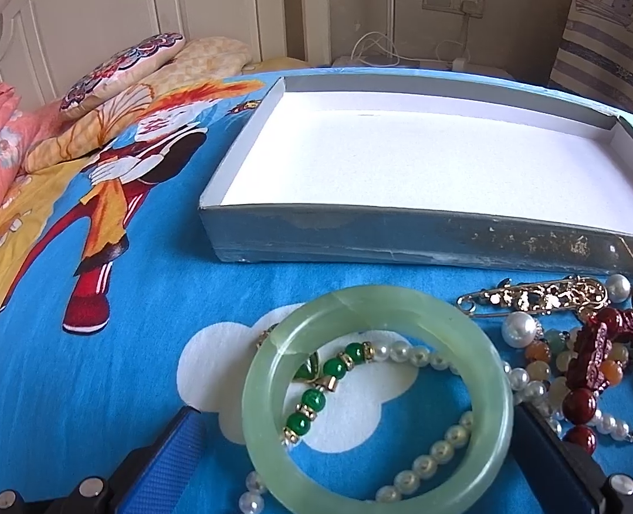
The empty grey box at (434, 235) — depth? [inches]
5.4 inches
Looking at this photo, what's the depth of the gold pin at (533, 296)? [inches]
5.1 inches
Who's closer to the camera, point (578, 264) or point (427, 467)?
point (427, 467)
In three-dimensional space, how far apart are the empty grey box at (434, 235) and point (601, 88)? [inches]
32.8 inches
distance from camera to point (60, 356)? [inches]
5.4 inches
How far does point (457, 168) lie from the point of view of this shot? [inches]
7.9 inches
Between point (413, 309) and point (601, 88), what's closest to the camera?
point (413, 309)
